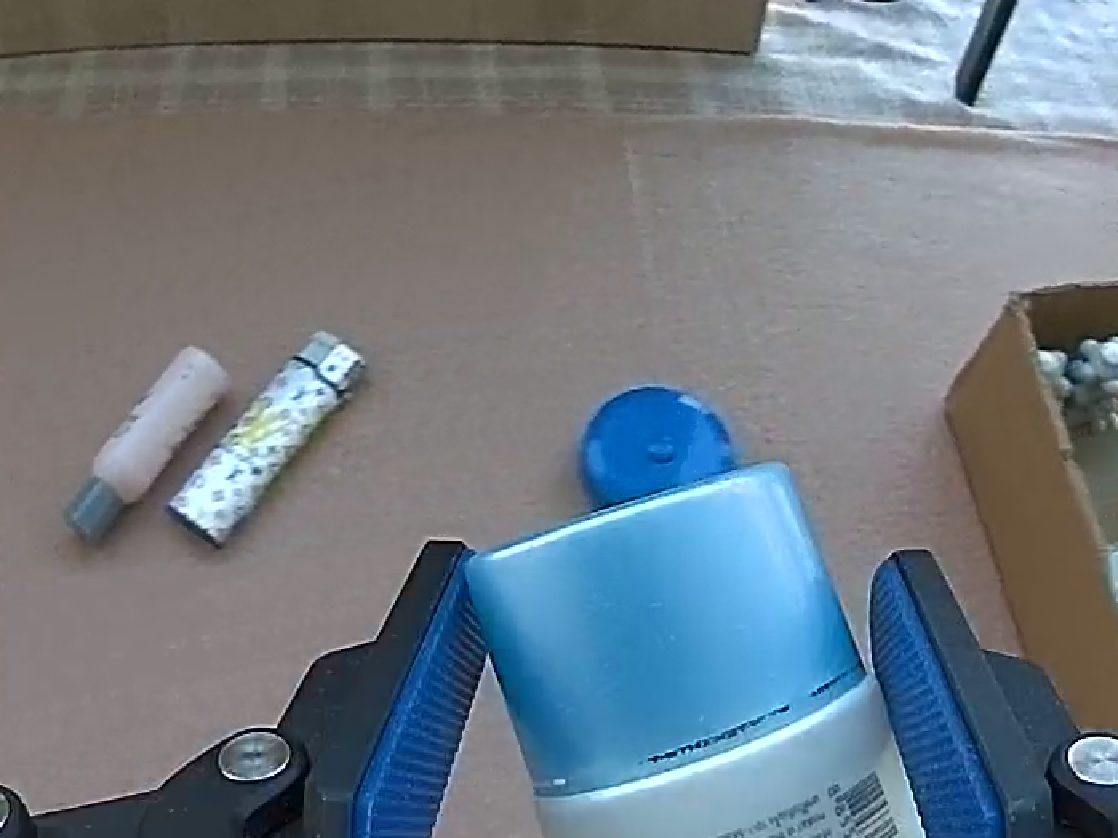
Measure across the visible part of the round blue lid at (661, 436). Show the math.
Physical size: about 5.1 cm
Opposite edges: (578, 459), (723, 420)
Apparent size = sqrt((723 - 578)^2 + (459 - 420)^2) = 150 px
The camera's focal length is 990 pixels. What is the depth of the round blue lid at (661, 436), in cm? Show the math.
Distance from the camera = focal length * physical size / apparent size = 990 * 5.1 / 150 = 33.7 cm
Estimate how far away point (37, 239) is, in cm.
33.1
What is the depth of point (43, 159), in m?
0.356
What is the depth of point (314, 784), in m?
0.074
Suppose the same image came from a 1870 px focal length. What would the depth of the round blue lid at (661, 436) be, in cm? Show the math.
Distance from the camera = focal length * physical size / apparent size = 1870 * 5.1 / 150 = 63.6 cm
